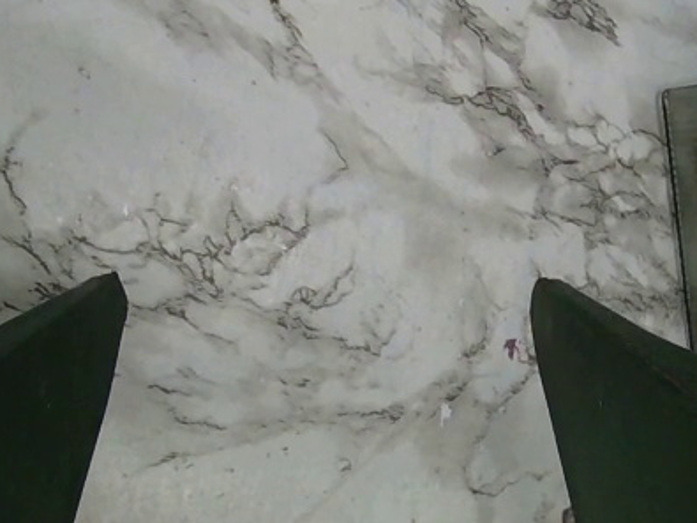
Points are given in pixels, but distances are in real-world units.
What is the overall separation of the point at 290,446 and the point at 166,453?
0.04 m

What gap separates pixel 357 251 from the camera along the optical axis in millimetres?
249

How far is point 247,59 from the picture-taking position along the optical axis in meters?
0.22

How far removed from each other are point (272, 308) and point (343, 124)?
0.07 m

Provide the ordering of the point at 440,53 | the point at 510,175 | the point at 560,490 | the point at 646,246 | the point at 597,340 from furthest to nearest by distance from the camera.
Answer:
the point at 646,246, the point at 560,490, the point at 510,175, the point at 440,53, the point at 597,340

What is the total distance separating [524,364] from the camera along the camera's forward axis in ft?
1.02

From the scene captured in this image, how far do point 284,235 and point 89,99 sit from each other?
2.94 inches

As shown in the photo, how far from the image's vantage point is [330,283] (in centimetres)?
24.2

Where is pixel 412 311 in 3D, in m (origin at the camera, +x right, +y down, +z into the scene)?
(0.024, 0.019, 0.267)

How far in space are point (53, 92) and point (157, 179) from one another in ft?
0.12

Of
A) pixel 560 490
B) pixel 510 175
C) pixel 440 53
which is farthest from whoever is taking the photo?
pixel 560 490

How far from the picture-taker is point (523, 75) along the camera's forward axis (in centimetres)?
30.1

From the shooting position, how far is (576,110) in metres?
0.33

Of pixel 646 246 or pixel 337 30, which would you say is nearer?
pixel 337 30

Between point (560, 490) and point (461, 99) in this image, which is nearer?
point (461, 99)

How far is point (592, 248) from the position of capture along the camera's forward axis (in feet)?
1.12

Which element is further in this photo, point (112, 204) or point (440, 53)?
point (440, 53)

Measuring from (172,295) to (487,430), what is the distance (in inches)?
6.16

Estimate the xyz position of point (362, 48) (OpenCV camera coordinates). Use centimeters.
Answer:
(0.5, -7.7, 24.4)

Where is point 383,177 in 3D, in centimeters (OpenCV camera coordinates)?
(1.3, -3.1, 25.4)

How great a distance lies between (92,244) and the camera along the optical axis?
0.19m

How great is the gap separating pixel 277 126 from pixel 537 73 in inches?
5.63

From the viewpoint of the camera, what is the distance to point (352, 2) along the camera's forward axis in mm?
240
